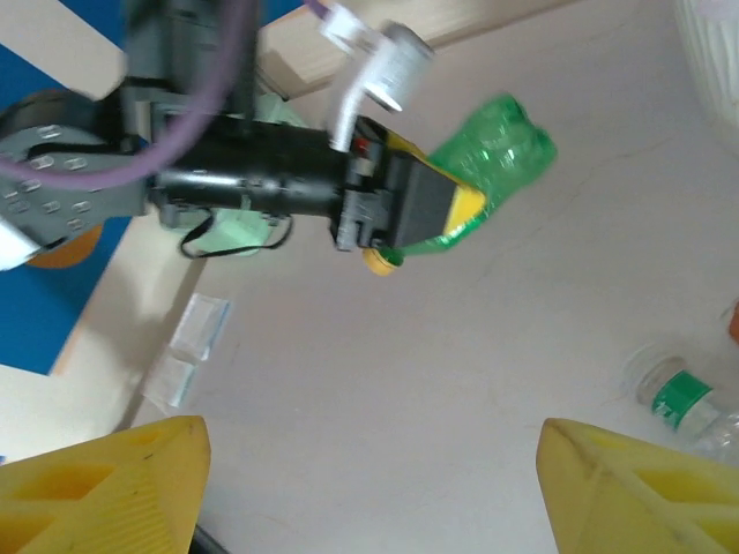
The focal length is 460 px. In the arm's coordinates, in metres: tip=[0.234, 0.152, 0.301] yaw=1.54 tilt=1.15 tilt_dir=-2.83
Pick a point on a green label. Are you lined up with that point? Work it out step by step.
Green label: pixel (684, 389)
Where the gripper would land if lowered vertically: (637, 526)
Gap right in the picture ~ 0.053 m
Gap up in the picture ~ 0.069 m
Picture right, in the arm's axes = (cos(yaw), sin(yaw)) = (cos(1.54), sin(1.54)) = (0.031, 1.000)
Picture up, in the arm's axes = (-sin(yaw), cos(yaw)) = (-1.000, 0.031)
Move = gap right * picture right + gap up * picture up = 0.053 * (0.031, 1.000) + 0.069 * (-1.000, 0.031) = (-0.067, 0.055) m
Goal = tip + move = (0.234, 0.152) + (-0.067, 0.055) = (0.167, 0.207) m
Length of the move = sqrt((-0.067)**2 + 0.055**2) = 0.087 m
Lined up (within 0.02 m)? 0.087 >= 0.02, so no
